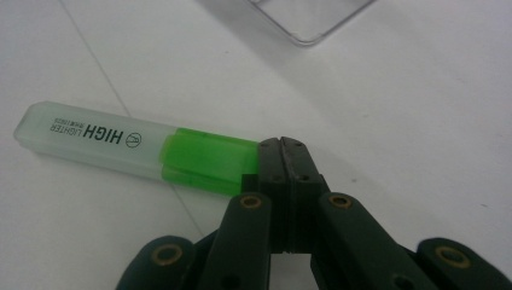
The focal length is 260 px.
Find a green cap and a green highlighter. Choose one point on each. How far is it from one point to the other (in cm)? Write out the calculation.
Green cap: pixel (207, 160), depth ≈ 10.4 cm
Green highlighter: pixel (188, 157), depth ≈ 10.6 cm
Gap across the image ≈ 0.8 cm
Depth gap = 10.6 - 10.4 = 0.2 cm
Straight-line distance = sqrt(gap across the image^2 + depth gap^2) = sqrt(0.8^2 + 0.2^2) = 0.8 cm
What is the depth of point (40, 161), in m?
0.129
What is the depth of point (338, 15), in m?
0.138
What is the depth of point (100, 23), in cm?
16.1
